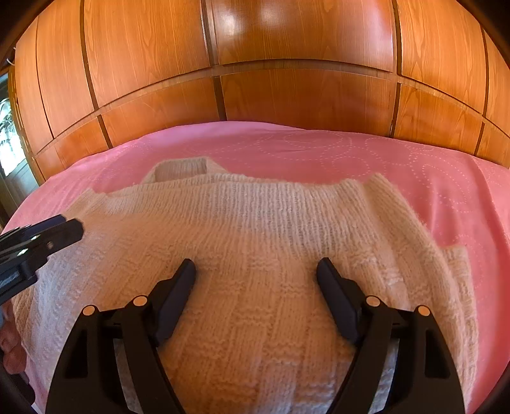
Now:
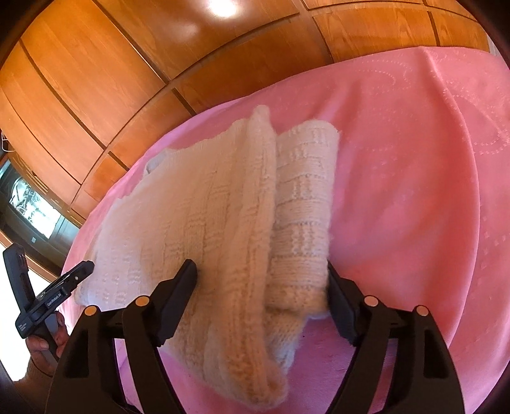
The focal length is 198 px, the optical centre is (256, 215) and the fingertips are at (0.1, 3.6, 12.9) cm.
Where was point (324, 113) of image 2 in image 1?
[431, 219]
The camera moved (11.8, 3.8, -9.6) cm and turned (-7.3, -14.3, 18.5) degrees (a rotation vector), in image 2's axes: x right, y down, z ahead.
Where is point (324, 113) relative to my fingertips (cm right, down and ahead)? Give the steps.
In image 1: (431, 219)
Lens distortion: too large to triangulate
Depth ~ 19.3 cm
Right of the camera ~ 7.7 cm
Down from the camera ~ -11.5 cm
From the fingertips = (right, down, depth) - fingertips = (7.7, -11.5, 19.3) - (0.1, 3.6, 12.9) = (7.6, -15.1, 6.4) cm
Between the fingers? no
